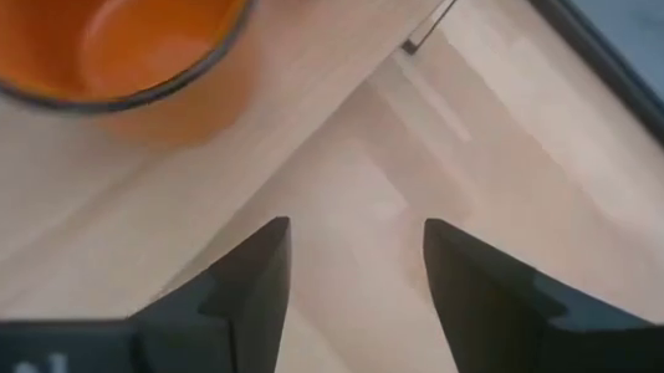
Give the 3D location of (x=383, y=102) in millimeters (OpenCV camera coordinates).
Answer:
(49, -80, 384)

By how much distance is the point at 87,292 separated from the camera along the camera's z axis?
216mm

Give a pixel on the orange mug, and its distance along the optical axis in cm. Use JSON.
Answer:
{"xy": [92, 25], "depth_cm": 20.1}

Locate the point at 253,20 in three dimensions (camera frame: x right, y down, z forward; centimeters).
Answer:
(-4.5, -9.5, 22.9)

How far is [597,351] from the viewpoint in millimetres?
52

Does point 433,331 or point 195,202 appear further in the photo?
point 433,331

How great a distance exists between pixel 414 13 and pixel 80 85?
0.19m

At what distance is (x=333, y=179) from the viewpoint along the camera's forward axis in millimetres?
371

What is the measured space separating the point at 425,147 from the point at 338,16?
7.18 inches

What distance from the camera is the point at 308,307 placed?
35.6 cm

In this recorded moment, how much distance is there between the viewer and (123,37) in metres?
0.21

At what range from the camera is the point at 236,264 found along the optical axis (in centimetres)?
7.8

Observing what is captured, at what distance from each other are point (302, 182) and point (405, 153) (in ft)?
0.33

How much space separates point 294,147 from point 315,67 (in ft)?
0.16

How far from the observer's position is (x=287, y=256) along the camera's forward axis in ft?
0.34

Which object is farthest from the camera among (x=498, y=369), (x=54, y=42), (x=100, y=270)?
(x=100, y=270)

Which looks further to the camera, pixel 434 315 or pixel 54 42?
pixel 434 315

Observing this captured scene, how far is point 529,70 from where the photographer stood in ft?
1.34
